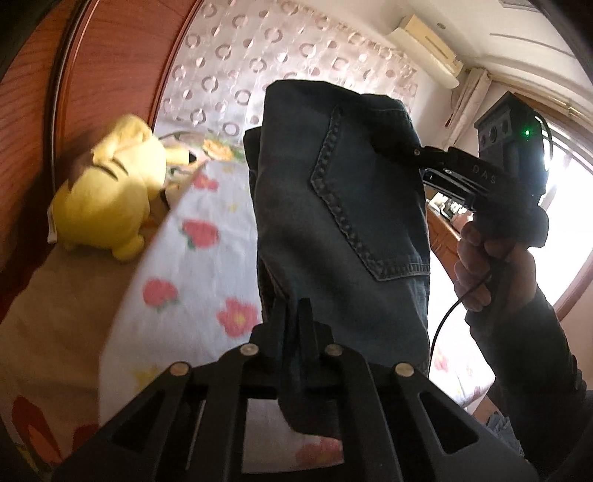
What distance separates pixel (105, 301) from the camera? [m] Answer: 0.321 m or so.
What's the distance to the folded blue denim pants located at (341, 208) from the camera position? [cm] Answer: Somewhere near 14.6 cm.
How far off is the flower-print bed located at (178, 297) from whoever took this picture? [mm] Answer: That's 187 mm.
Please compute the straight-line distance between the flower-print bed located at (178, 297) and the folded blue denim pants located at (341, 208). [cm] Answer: That's roughly 16.1 cm.
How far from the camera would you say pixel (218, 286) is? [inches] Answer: Depth: 8.6 in.
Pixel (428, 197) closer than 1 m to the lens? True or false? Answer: False
